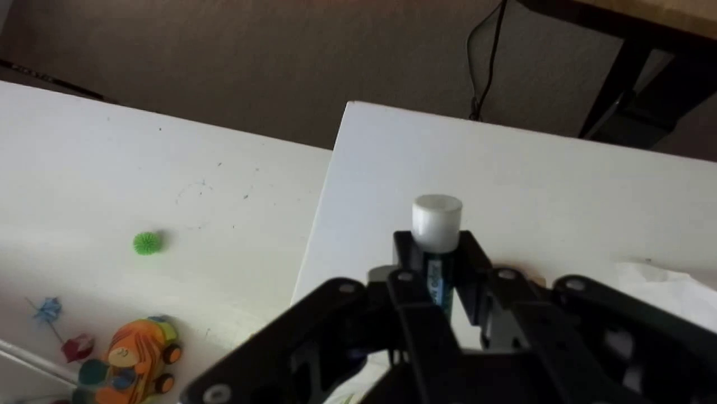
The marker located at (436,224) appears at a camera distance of 0.156 meters.
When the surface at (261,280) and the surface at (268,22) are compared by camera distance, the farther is the surface at (268,22).
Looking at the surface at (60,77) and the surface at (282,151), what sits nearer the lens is the surface at (282,151).
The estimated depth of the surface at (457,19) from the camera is 1.503 meters.
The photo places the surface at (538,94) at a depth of 1.414 meters.
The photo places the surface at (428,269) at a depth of 0.160 meters.
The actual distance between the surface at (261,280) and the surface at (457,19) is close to 1.298 meters.
